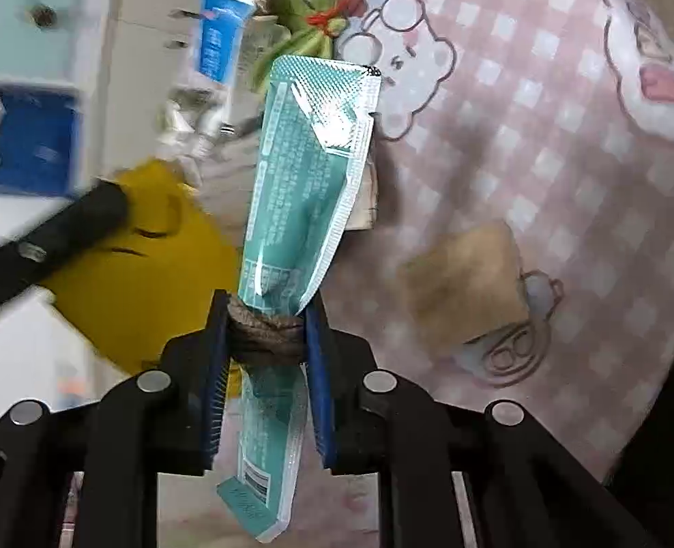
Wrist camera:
sensor-to-teal sachet at (305, 157) distance (centimeters) = 10.5
greater camera distance (point (233, 183), point (132, 177)) = point (233, 183)
point (436, 176) depth (centimeters) = 20.8
point (302, 78) distance from lens (centimeters) = 10.1
nearer item, point (614, 209) vs point (498, 148) = point (614, 209)
point (311, 106) distance to camera (centimeters) = 10.2
